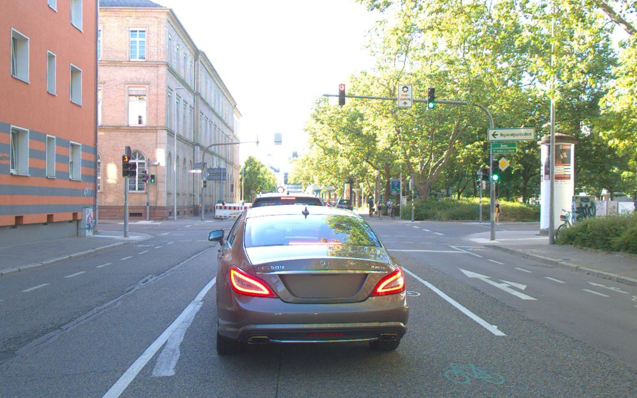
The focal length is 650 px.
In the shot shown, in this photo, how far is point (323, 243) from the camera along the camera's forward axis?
6.20m

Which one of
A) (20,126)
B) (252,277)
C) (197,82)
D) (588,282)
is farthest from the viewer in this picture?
(197,82)

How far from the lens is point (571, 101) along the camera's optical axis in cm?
4845

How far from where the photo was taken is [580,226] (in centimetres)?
2091

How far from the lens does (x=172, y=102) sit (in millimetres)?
46653

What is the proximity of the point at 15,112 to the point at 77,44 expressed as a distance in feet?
20.4

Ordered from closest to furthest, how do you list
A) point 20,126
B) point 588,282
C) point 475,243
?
1. point 588,282
2. point 20,126
3. point 475,243

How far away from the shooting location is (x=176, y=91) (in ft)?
145

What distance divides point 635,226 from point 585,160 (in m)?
33.8

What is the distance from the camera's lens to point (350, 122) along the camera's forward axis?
2603 inches

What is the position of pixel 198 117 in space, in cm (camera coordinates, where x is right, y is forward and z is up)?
(-1041, 5648, 674)

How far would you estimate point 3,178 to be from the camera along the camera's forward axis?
60.8 ft

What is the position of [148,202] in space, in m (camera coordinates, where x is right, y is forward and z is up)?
(-11.35, 43.69, -0.20)

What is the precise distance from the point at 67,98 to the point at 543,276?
17.6 metres

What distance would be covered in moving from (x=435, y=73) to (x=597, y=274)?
31.1 meters

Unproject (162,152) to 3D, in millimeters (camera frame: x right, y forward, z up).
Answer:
(-10494, 43979, 3015)

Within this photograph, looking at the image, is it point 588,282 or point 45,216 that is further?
point 45,216

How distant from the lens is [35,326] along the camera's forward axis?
26.9 ft

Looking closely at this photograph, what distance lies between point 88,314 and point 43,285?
353cm

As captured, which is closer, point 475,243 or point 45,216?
point 45,216

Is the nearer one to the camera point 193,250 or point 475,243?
point 193,250

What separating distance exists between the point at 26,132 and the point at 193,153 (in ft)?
117

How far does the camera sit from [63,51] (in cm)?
2326
